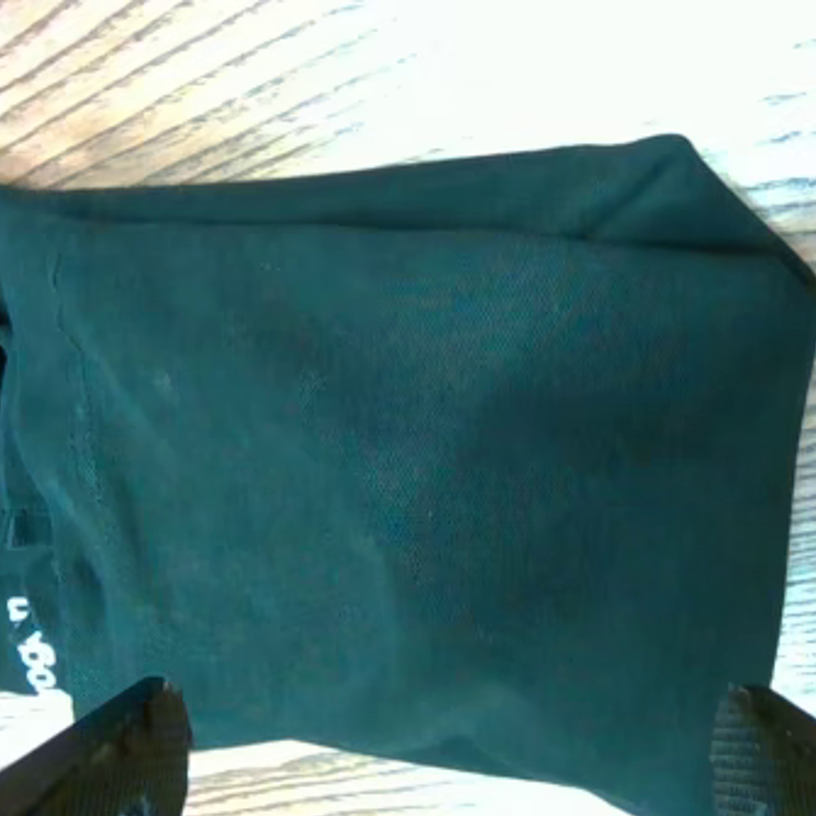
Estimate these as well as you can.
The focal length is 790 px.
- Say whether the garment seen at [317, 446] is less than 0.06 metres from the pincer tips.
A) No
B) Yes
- A
